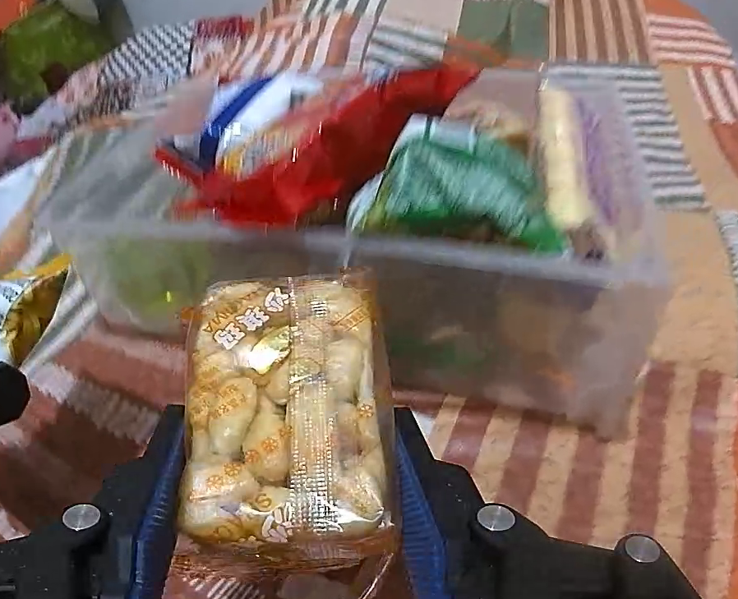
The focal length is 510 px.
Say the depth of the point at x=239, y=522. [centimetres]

9 centimetres

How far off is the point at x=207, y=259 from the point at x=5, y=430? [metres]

0.14 metres

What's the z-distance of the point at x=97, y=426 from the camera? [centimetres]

19 centimetres

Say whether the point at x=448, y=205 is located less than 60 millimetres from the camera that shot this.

no

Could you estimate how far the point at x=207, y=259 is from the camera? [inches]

7 inches

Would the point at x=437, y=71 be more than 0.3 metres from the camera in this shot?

no

